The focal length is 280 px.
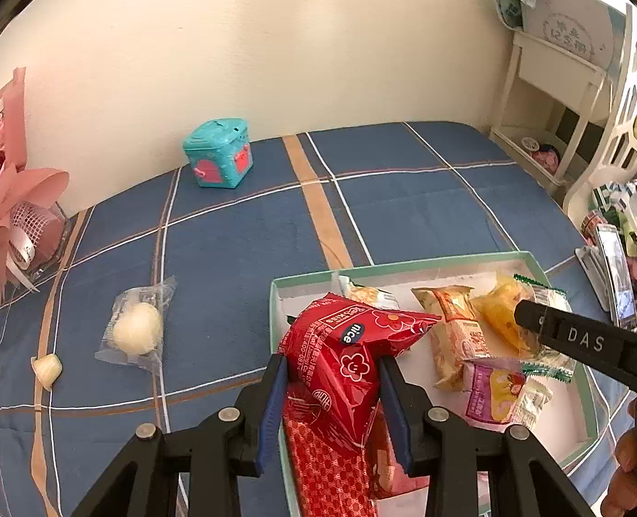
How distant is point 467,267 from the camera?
26.7 centimetres

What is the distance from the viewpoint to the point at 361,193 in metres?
0.36

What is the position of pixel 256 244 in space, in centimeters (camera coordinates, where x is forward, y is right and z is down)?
(31.5, -7.0, -1.7)

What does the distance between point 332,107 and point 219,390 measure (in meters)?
0.48

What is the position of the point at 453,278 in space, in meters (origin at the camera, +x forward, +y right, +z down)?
(0.273, 0.143, 0.019)

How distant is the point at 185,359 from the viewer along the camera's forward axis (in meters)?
0.24

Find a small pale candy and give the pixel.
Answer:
(47, 368)

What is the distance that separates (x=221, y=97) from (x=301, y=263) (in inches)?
12.79

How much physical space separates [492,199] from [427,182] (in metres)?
0.11

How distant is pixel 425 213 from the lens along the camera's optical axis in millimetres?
338

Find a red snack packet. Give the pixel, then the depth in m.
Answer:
[345,365], 0.108 m

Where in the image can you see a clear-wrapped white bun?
(135, 328)

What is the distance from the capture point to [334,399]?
0.10 m

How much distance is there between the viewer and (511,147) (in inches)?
19.23

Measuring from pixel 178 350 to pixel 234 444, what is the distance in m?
0.22

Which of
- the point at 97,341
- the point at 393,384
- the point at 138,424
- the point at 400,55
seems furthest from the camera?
the point at 400,55

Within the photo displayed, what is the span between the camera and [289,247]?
0.31m

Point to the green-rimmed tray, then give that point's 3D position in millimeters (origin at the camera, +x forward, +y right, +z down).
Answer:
[378,271], at (258, 56, 11)

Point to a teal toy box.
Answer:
(220, 153)

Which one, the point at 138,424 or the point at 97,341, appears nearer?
the point at 138,424

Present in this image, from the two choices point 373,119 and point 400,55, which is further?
point 373,119

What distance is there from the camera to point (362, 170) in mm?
395
